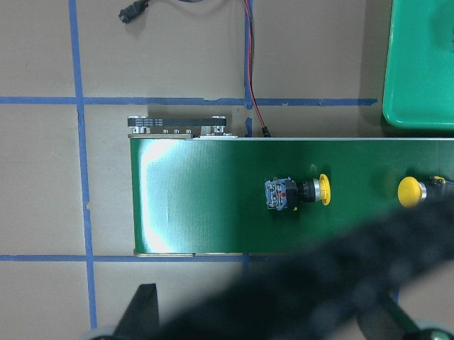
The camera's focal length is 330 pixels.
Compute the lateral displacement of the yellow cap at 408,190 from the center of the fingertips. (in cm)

right by 21.2 cm

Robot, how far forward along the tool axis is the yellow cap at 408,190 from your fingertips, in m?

about 0.257 m

